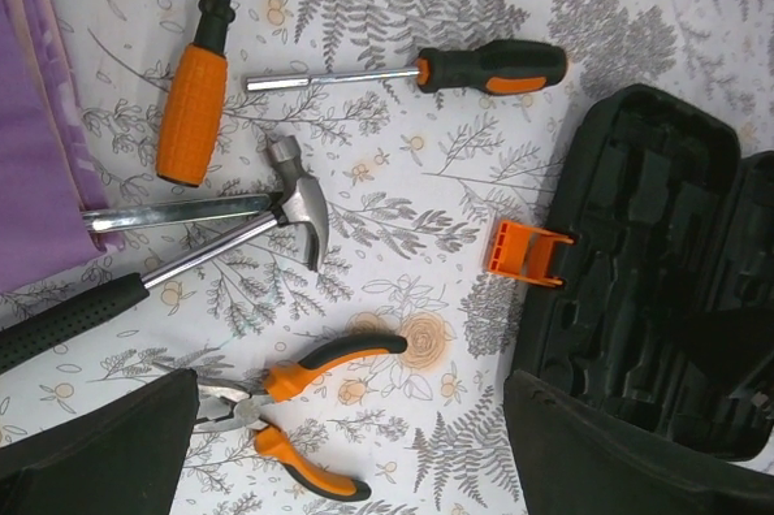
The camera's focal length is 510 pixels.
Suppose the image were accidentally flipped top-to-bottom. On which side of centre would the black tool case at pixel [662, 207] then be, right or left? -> right
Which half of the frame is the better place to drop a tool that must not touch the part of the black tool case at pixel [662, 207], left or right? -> left
